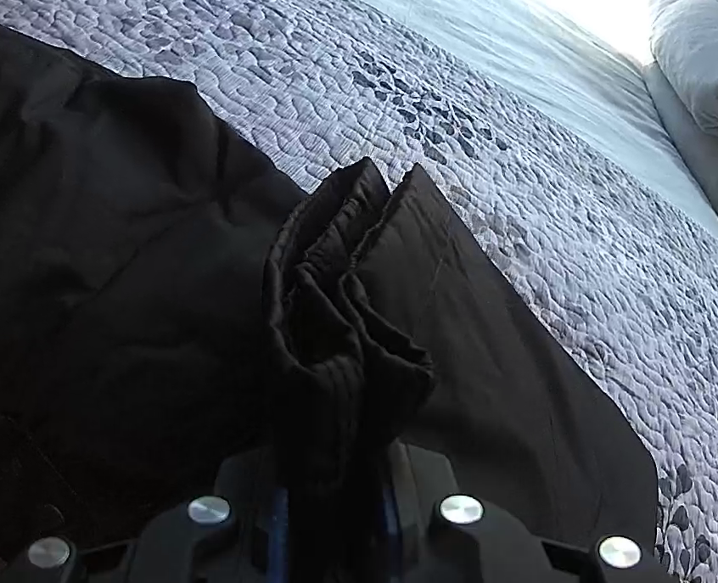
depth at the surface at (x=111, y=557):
7 cm.
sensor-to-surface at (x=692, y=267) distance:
58 cm.
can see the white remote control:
N.
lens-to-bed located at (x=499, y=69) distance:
71 cm.
